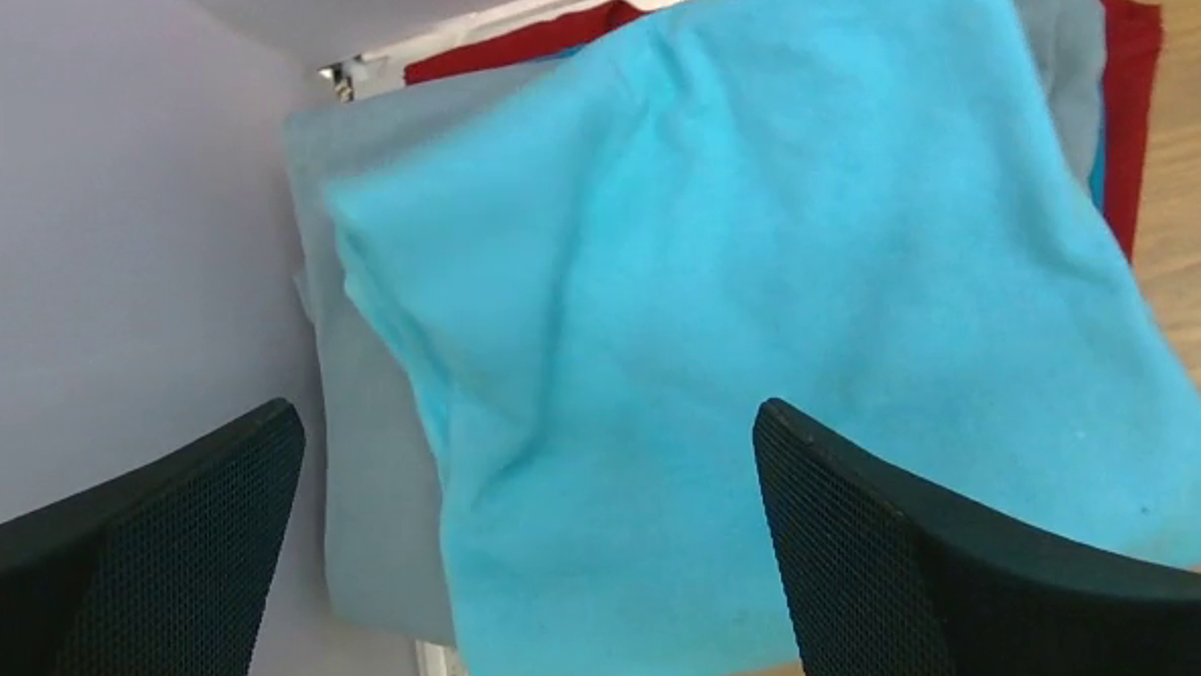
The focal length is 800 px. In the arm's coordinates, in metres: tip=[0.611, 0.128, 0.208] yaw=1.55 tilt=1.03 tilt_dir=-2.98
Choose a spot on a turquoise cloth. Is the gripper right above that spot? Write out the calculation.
Turquoise cloth: pixel (792, 189)
Spot straight below the gripper: (634, 418)
Gap right in the picture ≈ 0.050 m
Gap up in the picture ≈ 0.066 m
Picture right, in the arm's axes = (cos(yaw), sin(yaw)) = (cos(1.55), sin(1.55)) = (0.021, 1.000)
Picture up, in the arm's axes = (-sin(yaw), cos(yaw)) = (-1.000, 0.021)
Move = gap right × picture right + gap up × picture up = 0.050 × (0.021, 1.000) + 0.066 × (-1.000, 0.021) = (-0.065, 0.051) m
Goal = tip + move = (0.611, 0.128) + (-0.065, 0.051) = (0.546, 0.179) m
Length of the move = √((-0.065)² + 0.051²) = 0.083 m
Lined up (within 0.02 m)? 0.083 ≥ 0.02, so no
